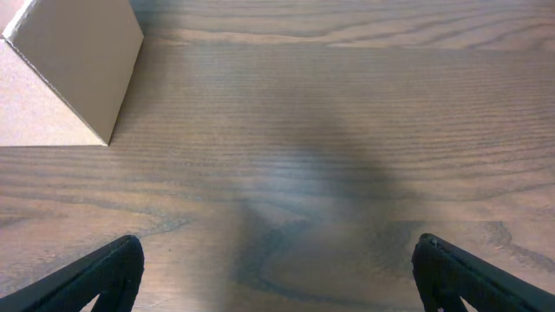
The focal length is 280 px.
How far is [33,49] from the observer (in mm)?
148

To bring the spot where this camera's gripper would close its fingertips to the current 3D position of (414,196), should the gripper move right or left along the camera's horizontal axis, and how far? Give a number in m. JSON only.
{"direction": "right", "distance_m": 0.101}

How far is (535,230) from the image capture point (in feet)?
0.63

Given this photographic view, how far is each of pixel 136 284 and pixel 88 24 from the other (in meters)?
0.19

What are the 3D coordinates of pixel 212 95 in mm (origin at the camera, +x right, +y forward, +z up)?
(-55, 247, 52)

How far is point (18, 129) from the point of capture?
19.8 cm

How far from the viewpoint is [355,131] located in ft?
0.76

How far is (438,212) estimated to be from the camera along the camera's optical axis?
197mm

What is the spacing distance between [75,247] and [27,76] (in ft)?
0.35

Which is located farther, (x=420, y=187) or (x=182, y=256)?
(x=420, y=187)

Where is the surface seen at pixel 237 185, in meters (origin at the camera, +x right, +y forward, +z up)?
(-0.027, 0.205, -0.023)

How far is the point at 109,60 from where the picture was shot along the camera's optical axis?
0.22m

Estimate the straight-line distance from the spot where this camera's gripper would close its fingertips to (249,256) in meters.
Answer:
0.09

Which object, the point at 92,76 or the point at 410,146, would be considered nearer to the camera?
the point at 92,76

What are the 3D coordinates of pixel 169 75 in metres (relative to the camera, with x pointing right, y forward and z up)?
(-0.097, 0.258, 0.073)

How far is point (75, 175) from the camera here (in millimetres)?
206

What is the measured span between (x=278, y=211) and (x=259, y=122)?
0.254 ft

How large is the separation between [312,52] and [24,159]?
0.848ft

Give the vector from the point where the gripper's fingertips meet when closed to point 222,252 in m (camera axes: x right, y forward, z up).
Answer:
(-0.034, 0.086, -0.028)

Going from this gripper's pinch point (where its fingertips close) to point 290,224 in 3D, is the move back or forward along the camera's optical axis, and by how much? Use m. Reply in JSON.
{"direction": "forward", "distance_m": 0.097}

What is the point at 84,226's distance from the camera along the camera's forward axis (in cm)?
18.7

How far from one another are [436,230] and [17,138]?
1.017 ft

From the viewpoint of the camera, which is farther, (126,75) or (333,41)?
(333,41)

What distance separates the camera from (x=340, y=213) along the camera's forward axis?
19.5cm

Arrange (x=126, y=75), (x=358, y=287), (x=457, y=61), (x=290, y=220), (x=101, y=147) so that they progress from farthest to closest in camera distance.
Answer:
(x=457, y=61) → (x=126, y=75) → (x=101, y=147) → (x=290, y=220) → (x=358, y=287)

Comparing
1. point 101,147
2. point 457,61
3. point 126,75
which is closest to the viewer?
point 101,147

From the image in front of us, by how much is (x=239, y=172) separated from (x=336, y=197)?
0.07m
